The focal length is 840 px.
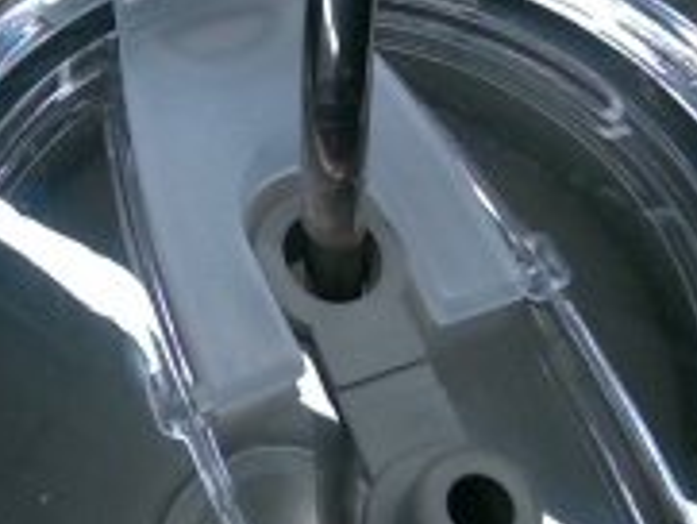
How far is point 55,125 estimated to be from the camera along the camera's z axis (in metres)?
0.086

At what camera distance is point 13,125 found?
0.272 feet

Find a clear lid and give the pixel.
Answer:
(394, 314)

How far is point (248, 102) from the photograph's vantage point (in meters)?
0.077

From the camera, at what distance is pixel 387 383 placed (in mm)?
62

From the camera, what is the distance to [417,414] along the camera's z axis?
0.061 meters
